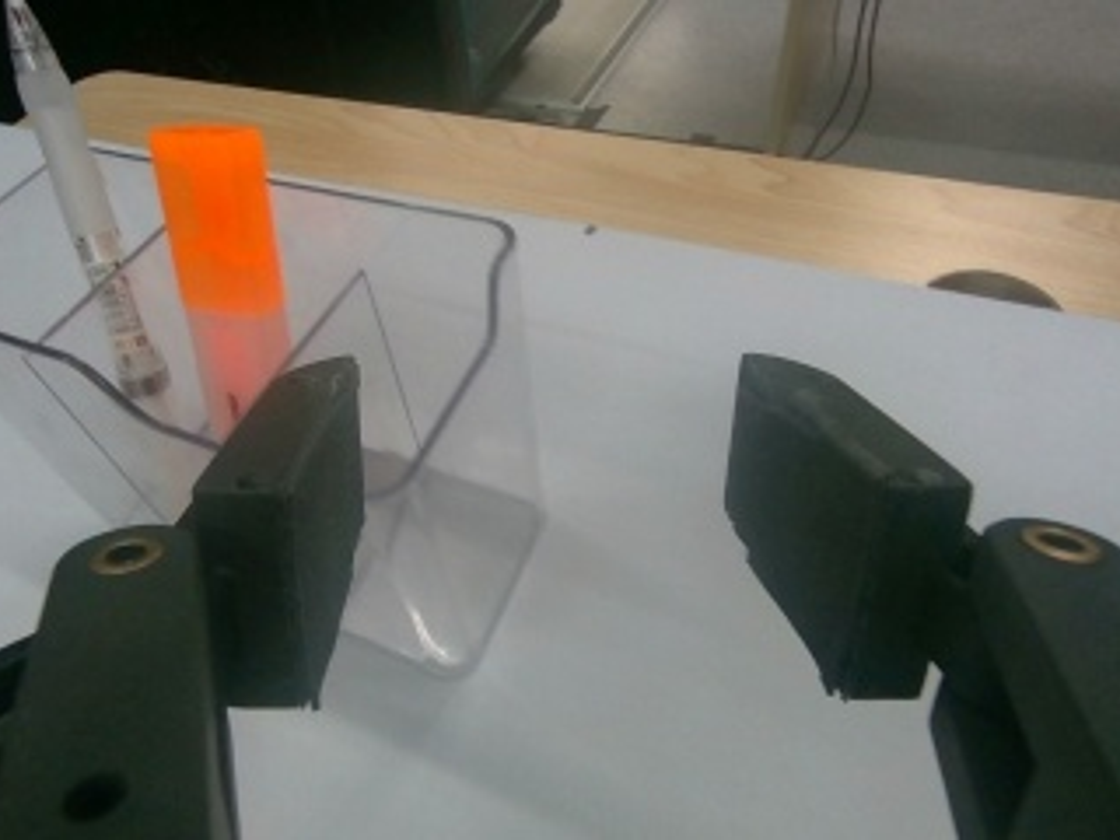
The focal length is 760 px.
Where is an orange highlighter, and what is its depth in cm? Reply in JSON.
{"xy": [208, 155], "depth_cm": 16.0}
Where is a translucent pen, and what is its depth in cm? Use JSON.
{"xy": [47, 96], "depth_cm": 18.0}
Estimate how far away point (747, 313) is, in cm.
27.1
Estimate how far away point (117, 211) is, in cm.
20.0
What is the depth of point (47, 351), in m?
0.15
